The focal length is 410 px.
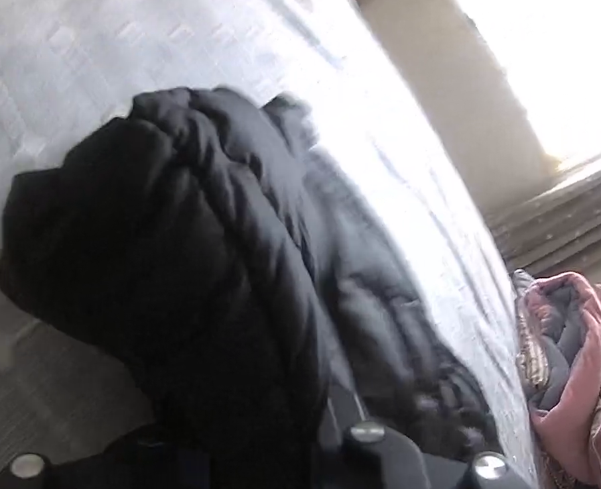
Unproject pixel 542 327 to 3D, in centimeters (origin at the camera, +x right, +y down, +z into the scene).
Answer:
(77.9, 25.5, 114.5)

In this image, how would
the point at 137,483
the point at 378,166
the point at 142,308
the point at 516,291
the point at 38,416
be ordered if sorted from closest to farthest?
the point at 137,483, the point at 142,308, the point at 38,416, the point at 378,166, the point at 516,291

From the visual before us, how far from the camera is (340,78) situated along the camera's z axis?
27.56 inches

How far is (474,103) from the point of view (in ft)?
7.042

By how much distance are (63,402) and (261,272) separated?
0.367ft

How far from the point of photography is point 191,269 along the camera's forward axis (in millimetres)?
86

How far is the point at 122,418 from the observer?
155mm

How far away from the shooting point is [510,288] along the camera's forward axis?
1.490 metres

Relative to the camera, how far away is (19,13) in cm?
19.1

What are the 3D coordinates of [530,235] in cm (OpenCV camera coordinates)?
(132.1, -6.1, 211.8)

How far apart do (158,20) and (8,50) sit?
16.8cm

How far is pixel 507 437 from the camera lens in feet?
2.352

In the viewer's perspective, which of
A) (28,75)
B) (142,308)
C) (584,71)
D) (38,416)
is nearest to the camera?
(142,308)

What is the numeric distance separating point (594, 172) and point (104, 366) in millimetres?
2476

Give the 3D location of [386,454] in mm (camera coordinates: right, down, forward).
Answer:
(18, 42, 76)

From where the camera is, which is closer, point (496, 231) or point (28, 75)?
point (28, 75)

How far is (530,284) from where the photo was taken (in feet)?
4.357

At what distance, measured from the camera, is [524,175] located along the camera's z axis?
2188mm

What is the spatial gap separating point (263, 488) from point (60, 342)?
11.1 cm

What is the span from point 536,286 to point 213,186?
1454 millimetres

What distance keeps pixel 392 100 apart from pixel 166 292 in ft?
3.532

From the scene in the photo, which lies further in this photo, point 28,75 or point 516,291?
point 516,291

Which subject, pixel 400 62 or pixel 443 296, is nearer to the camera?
pixel 443 296
